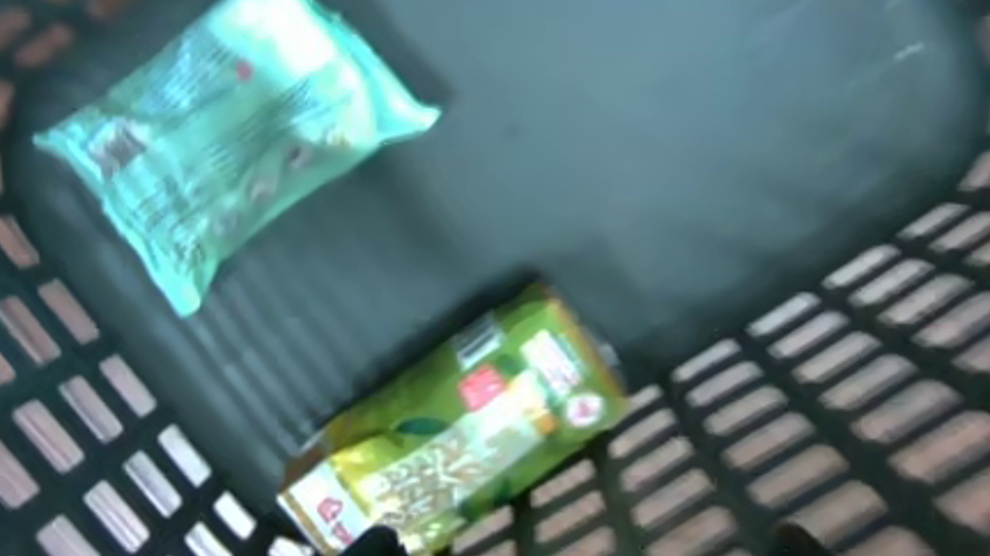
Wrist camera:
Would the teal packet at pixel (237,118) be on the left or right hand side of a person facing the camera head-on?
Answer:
Right.
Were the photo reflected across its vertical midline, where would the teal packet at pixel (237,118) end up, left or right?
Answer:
Right.
